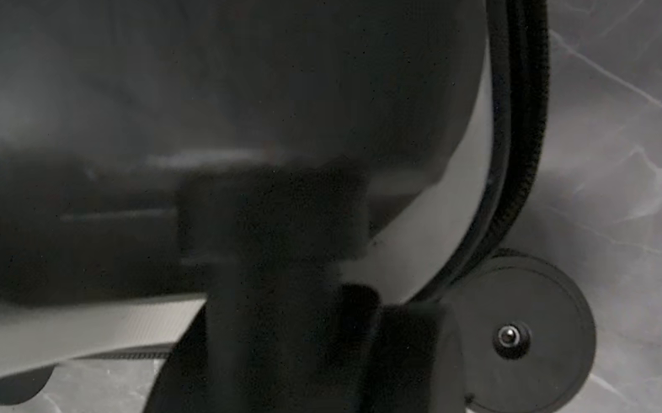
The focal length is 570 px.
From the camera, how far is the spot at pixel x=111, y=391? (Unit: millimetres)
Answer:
307 millimetres
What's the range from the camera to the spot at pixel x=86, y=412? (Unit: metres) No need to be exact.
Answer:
0.31 metres
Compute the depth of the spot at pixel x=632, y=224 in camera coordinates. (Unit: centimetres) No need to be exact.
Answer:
23 centimetres
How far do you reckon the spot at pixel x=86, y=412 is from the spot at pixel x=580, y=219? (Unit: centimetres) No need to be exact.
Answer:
27 centimetres
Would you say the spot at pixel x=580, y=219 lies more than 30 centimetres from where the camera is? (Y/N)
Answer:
N
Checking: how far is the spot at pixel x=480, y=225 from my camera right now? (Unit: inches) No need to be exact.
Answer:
5 inches
